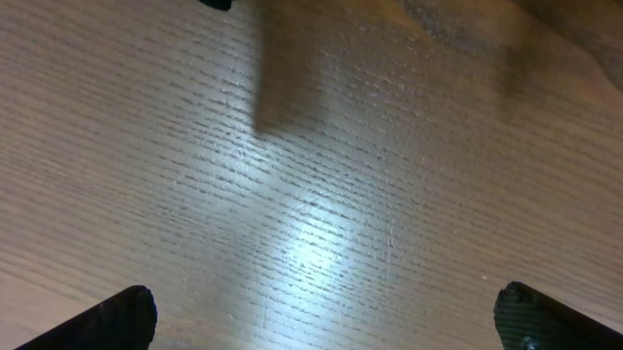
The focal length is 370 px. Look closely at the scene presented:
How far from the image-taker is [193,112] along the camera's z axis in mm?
138

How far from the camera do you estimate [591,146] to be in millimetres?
128

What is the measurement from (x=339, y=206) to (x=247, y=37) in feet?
0.241

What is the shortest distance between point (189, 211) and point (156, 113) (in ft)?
0.144

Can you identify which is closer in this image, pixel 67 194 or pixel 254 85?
pixel 254 85

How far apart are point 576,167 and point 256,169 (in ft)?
0.402

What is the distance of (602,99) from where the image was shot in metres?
0.120

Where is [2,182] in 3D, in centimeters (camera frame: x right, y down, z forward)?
(-13.4, 0.3, 16.3)

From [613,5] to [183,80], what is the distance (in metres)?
0.143

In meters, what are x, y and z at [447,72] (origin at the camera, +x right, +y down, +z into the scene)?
(0.046, -0.035, 0.122)

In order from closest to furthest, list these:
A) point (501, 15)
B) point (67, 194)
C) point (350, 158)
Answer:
point (501, 15) → point (350, 158) → point (67, 194)

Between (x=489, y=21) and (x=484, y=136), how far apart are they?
0.039 m

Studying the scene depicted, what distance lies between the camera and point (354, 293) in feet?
0.564

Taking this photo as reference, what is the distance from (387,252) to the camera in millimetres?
159

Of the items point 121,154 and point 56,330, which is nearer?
point 56,330

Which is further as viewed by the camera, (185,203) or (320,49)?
(185,203)

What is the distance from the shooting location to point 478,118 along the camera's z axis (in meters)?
0.128

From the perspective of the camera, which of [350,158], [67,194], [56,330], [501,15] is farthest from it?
[67,194]

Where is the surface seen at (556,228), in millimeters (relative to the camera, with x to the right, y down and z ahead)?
(101, 22, 145)

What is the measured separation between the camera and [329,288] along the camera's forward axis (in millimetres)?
172

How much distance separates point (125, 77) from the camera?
13.5cm

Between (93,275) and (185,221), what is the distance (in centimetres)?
6.4

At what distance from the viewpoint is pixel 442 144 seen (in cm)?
13.4
